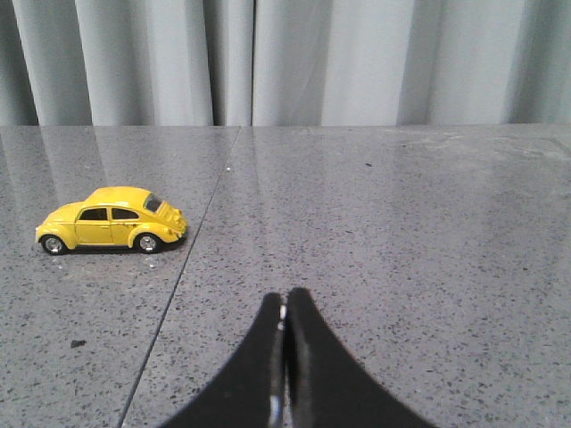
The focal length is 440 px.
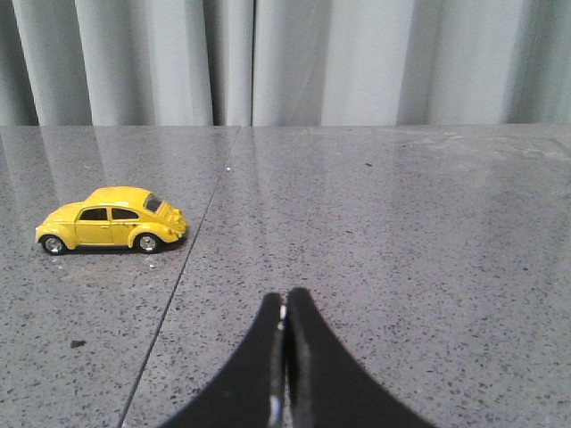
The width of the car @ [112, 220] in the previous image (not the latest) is 5 cm.
